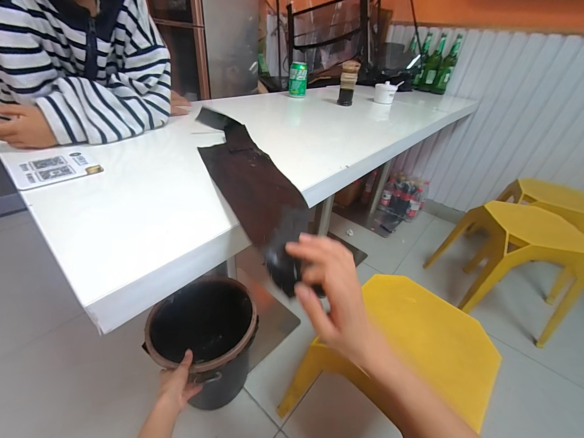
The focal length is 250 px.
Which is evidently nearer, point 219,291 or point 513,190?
point 219,291

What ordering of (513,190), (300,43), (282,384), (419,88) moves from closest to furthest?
(282,384)
(513,190)
(419,88)
(300,43)

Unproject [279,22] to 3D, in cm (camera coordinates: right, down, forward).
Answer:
(-8.5, -132.2, 169.8)

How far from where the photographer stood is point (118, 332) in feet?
2.864

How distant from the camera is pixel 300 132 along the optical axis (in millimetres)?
1030

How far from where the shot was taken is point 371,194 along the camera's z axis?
1728mm

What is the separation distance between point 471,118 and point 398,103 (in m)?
0.431

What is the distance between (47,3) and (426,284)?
1559 millimetres

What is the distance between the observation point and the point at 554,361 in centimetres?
101.1

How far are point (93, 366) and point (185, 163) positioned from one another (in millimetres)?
736

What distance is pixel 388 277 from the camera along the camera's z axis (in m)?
0.632

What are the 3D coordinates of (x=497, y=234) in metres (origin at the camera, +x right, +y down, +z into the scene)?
(0.769, 0.059, 0.944)

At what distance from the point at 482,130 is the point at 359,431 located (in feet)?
5.568

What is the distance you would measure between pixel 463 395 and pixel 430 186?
5.200 ft

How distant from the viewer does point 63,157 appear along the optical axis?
41.5cm

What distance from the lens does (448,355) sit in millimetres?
494

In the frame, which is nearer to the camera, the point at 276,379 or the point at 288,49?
the point at 276,379

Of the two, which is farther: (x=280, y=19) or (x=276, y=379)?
(x=280, y=19)

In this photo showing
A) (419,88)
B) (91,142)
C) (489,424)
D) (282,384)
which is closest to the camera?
(91,142)

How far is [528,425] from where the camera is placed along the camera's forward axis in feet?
3.193

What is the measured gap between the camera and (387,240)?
1520 millimetres

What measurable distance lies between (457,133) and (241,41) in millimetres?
1754

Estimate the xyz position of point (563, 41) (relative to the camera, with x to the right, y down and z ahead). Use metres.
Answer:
(1.339, -0.874, 1.248)
